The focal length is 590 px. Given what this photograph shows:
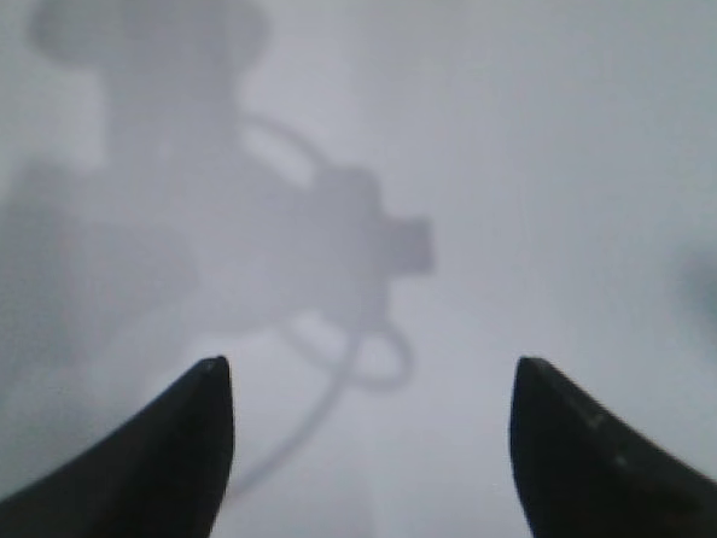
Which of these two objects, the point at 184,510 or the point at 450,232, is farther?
the point at 450,232

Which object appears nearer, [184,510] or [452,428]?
[184,510]

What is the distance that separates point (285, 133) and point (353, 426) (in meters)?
0.110

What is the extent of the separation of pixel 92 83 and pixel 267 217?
79 millimetres

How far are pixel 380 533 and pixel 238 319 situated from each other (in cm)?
9.3

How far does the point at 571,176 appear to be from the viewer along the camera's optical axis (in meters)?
0.216

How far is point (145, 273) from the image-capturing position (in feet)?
0.709

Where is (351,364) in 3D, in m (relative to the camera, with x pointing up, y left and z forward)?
(-0.035, 0.002, 0.218)

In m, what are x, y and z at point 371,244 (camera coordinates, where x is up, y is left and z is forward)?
(0.009, -0.005, 0.216)

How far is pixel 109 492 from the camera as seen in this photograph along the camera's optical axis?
0.071 meters

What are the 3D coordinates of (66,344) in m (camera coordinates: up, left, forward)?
(-0.027, 0.105, 0.217)

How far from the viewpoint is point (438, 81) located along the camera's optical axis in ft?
0.703

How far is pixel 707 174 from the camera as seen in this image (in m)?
0.216

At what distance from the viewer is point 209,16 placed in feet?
0.697

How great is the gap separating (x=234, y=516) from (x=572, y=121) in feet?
0.618

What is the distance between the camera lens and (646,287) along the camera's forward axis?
218 millimetres

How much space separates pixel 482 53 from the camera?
0.214 m

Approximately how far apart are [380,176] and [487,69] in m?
0.055

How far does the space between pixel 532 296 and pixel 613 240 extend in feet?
0.117

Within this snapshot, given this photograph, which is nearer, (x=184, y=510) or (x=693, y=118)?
(x=184, y=510)

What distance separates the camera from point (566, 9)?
8.42 inches
